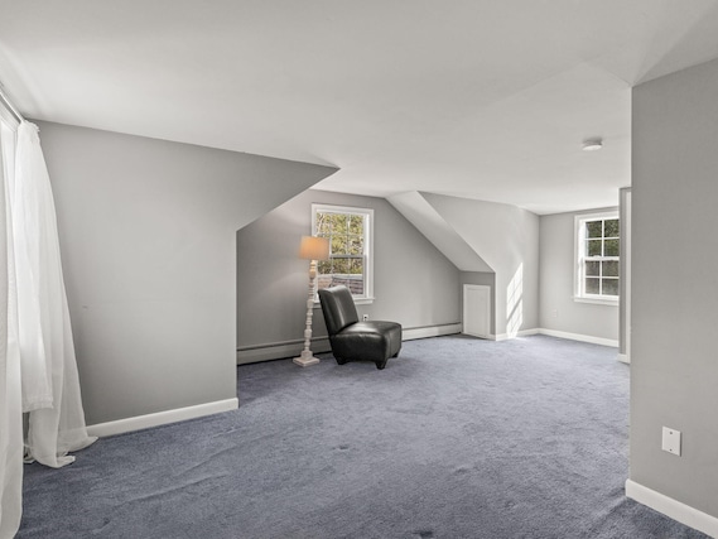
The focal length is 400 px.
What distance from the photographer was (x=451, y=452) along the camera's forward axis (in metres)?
2.57

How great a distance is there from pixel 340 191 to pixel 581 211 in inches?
152

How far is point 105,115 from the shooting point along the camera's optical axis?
2633 mm

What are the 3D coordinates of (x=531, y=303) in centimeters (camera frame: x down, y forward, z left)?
(58, 678, -296)

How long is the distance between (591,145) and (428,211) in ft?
8.62

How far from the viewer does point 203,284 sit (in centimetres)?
328

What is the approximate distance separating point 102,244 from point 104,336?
650 mm

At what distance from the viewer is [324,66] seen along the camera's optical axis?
1.95 metres

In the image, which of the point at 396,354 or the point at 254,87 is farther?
the point at 396,354

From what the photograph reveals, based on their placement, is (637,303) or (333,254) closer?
(637,303)

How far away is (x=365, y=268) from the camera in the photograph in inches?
229

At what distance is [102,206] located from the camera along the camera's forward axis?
2.92 metres

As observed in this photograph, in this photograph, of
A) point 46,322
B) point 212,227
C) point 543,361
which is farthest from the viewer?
point 543,361

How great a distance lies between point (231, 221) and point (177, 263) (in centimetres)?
54

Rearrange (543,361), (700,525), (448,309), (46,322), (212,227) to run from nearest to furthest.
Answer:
(700,525), (46,322), (212,227), (543,361), (448,309)

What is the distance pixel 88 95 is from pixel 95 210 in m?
0.86

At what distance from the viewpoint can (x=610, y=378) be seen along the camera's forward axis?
4.17 m

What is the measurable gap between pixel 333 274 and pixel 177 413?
9.35ft

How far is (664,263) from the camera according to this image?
191cm

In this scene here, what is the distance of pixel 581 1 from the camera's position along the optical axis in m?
1.39

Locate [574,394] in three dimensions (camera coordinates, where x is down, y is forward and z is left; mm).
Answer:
(1158, 3668, -2004)

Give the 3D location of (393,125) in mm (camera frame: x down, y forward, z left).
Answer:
(-993, 2782, -239)
